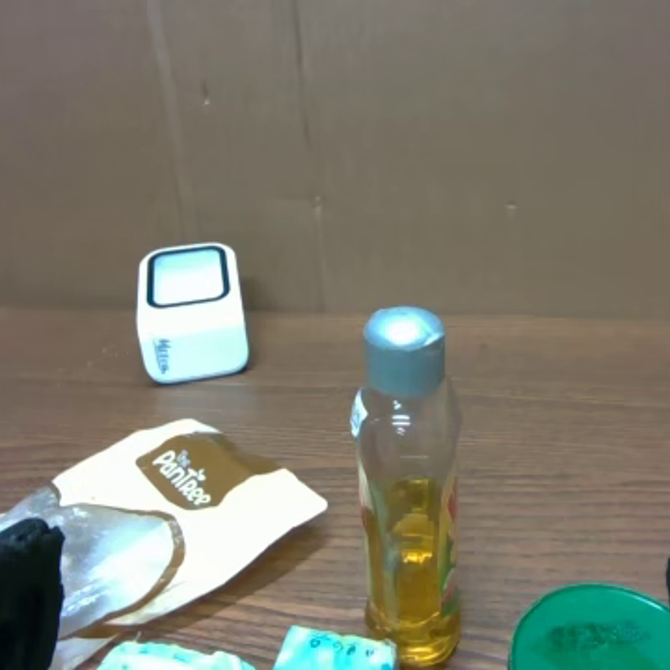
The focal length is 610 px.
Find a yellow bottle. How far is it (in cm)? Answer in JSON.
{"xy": [404, 408], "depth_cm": 22.8}
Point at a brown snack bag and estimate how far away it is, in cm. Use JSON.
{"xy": [172, 505], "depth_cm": 34.2}
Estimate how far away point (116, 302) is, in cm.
69.5
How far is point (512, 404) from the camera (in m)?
0.470
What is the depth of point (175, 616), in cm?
30.7
